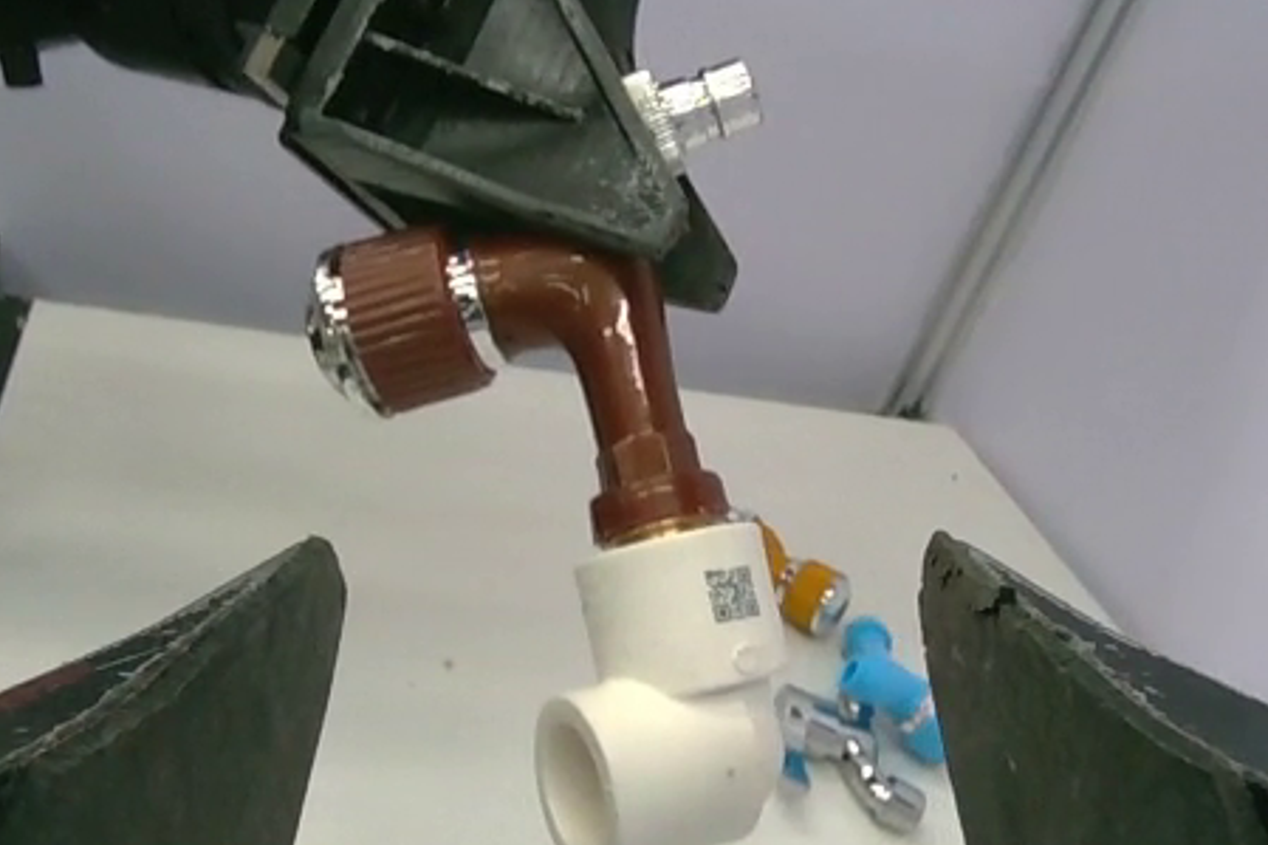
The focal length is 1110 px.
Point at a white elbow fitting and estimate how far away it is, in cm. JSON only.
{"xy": [656, 758], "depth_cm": 19.3}
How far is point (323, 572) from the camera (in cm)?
14.3
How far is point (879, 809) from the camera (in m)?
0.533
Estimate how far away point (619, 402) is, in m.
0.218
